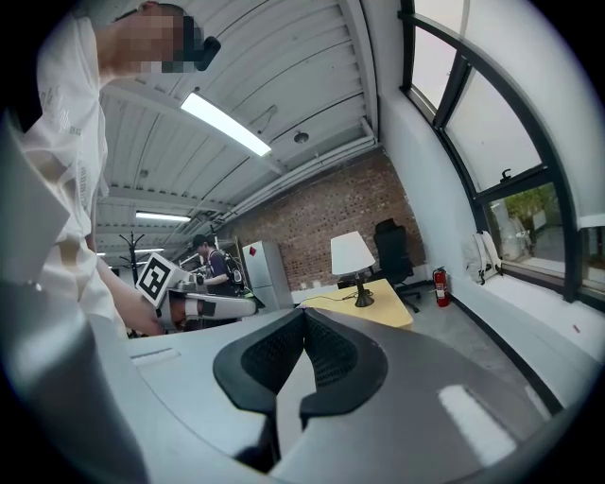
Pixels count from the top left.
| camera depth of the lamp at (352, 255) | 61 cm |
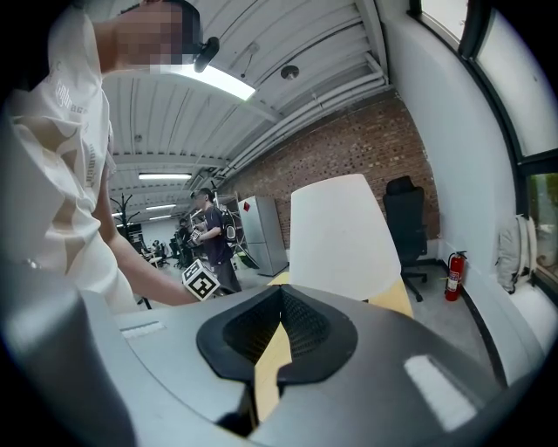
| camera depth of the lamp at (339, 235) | 17 cm |
